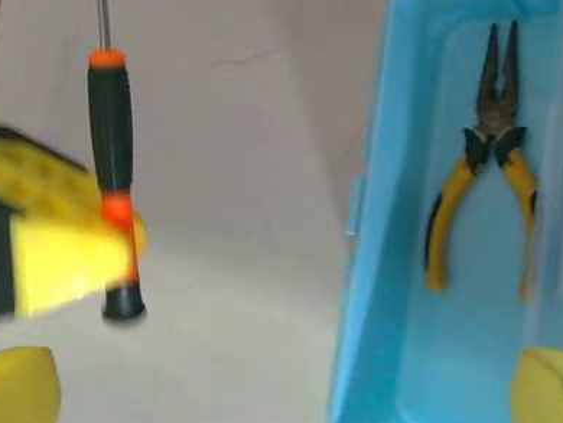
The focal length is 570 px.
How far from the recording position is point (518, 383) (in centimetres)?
9.5

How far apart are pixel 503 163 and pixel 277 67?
7.53 inches

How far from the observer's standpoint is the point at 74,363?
1.786ft

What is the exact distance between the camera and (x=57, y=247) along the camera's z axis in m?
0.178

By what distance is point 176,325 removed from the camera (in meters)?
0.471

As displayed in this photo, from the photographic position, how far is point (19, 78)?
66.2 cm

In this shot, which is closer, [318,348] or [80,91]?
[318,348]

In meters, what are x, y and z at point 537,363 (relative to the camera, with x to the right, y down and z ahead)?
(0.039, 0.023, 0.088)

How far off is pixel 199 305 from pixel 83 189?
0.269 m

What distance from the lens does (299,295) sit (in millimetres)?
403

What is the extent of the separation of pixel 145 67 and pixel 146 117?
5.0 cm

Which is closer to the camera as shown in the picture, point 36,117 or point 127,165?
point 127,165

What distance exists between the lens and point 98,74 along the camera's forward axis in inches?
6.59

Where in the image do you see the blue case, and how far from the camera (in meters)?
(374, 189), 0.304 meters

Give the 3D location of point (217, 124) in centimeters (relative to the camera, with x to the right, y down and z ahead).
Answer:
(-5.3, -7.2, 46.4)

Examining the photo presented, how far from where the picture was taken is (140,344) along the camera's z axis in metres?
0.493

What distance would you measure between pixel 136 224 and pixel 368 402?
0.191 meters

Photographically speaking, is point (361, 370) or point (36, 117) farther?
point (36, 117)
